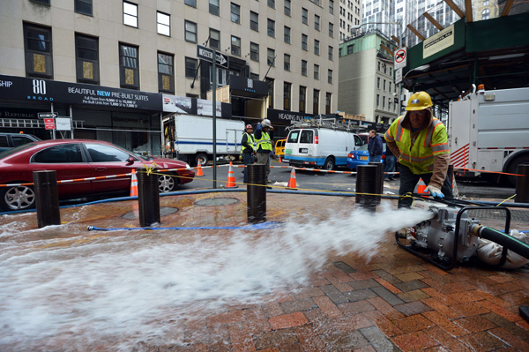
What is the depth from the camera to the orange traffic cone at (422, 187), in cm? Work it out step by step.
Opposite edges: (420, 178), (420, 194)
Physical size parallel to the image plane ≈ 24.2 cm
Apparent size = 194 - 178 = 16 px
Focal length ≈ 280 px
Distance from the camera = focal length * physical size / apparent size = 280 * 24.2 / 16 = 423.5 cm
